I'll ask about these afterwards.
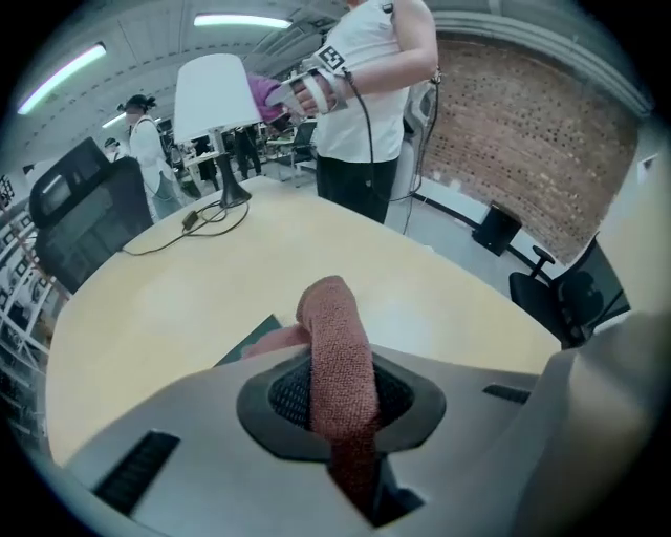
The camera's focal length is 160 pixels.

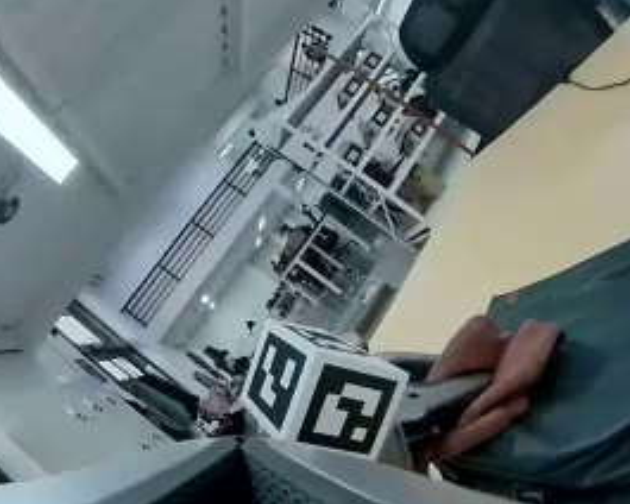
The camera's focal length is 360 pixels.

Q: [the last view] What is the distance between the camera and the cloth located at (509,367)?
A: Looking through the camera, the cloth located at (509,367) is about 0.261 m away.
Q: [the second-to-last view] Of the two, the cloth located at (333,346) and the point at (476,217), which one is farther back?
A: In terms of distance to the camera, between the cloth located at (333,346) and the point at (476,217) the larger belongs to the point at (476,217).
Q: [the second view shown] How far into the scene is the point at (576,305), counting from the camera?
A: Along the camera's viewing axis, the point at (576,305) is 0.336 m out.
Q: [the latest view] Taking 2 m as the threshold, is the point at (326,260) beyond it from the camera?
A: Yes
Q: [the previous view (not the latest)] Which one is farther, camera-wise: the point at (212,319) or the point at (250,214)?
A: As for the point at (212,319) and the point at (250,214), the farther away is the point at (250,214).
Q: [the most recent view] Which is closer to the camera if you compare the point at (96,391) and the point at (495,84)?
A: Between the point at (96,391) and the point at (495,84), the lens is nearest to the point at (495,84).
